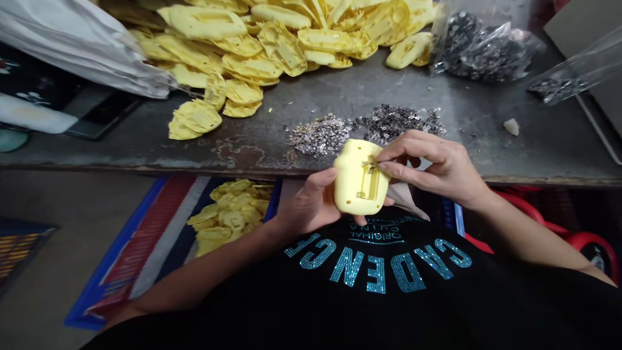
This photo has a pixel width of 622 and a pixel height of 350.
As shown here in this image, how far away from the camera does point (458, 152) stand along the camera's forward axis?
0.358 feet

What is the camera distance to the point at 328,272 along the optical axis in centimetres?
14.4

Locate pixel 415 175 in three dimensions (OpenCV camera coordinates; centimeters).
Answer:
(10.4, 0.1, 14.1)

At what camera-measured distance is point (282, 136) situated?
376mm

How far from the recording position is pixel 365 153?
0.175 metres

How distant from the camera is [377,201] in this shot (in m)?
0.161

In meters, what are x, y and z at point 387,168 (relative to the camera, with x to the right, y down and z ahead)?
(0.080, -0.008, 0.157)

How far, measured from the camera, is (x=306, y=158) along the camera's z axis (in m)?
0.337

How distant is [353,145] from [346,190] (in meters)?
0.070

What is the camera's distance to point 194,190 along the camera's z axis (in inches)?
39.19

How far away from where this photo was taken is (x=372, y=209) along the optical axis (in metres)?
0.160

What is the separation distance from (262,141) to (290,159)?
8.6 centimetres

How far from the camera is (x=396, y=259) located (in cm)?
14.2

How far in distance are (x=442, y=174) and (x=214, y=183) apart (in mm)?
1072

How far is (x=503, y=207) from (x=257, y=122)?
476 mm

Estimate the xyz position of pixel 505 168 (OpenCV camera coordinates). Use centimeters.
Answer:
(34.7, -1.4, 19.7)
